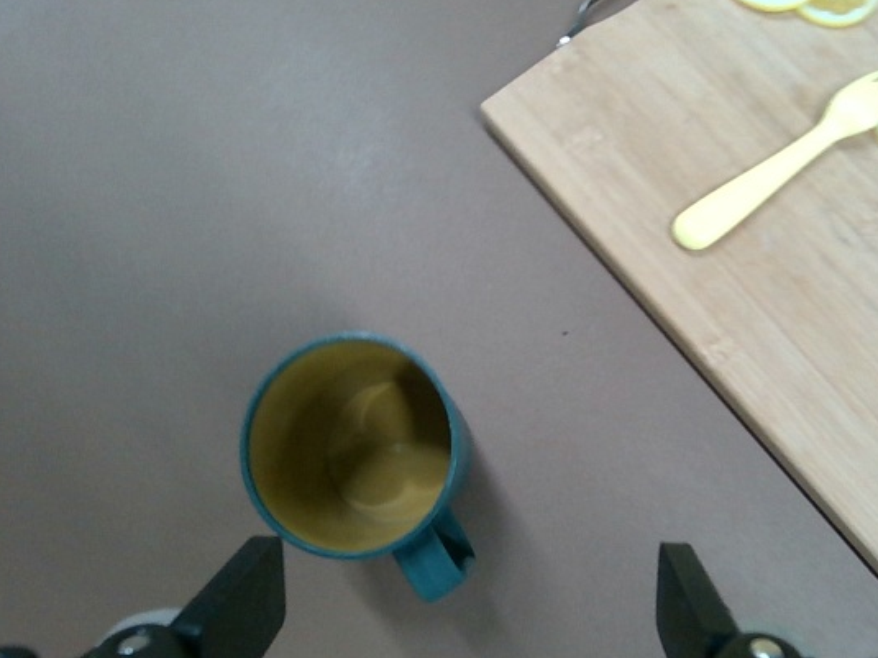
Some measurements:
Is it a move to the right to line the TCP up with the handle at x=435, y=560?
no

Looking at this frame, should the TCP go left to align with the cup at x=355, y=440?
yes

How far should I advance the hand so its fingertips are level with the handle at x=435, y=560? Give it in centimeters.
Approx. 7.1 cm.

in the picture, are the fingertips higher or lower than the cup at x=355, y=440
The fingertips are lower in the picture.

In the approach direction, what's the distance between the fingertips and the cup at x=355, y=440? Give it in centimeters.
Estimated 16.5 cm.

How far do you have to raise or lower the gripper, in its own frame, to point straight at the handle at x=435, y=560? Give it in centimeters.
You'd move 2.8 cm down.

